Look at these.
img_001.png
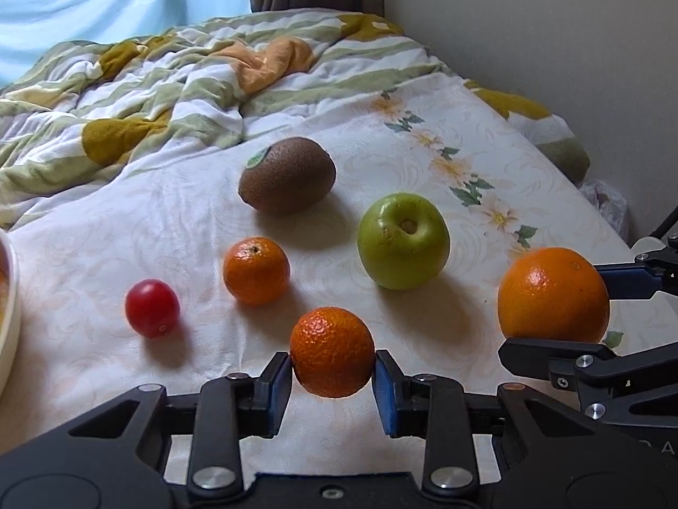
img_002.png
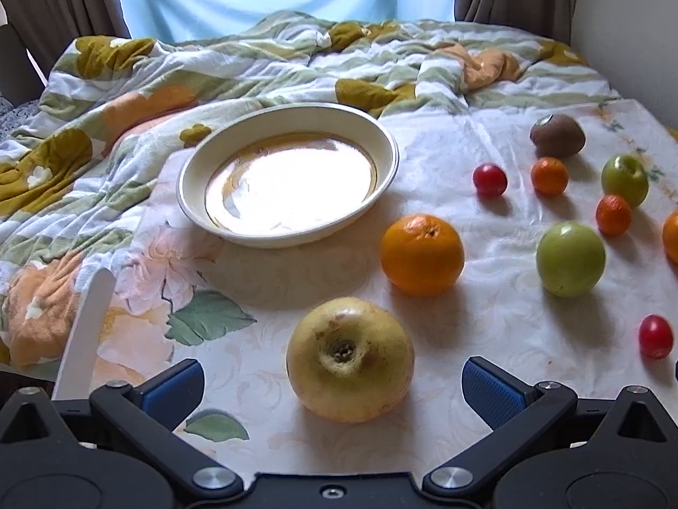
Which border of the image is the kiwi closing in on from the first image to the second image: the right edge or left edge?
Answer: right edge
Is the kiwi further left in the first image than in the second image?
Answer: yes
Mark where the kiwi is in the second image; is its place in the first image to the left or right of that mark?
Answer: left
